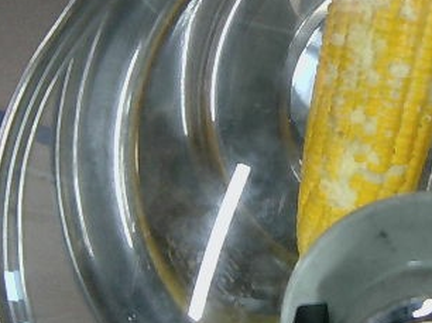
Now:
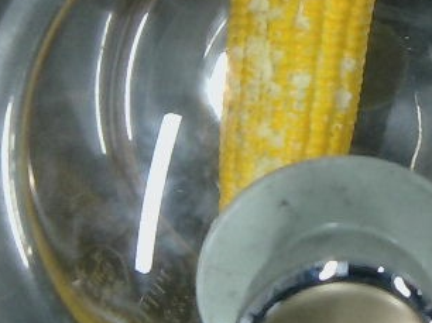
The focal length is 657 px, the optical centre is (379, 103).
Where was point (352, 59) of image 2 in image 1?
out of view
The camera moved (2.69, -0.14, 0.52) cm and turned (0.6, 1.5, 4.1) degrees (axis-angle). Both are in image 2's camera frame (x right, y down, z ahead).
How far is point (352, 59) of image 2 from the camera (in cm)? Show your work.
Same point in image 1: out of view, so can't triangulate
Depth ≈ 22.9 cm
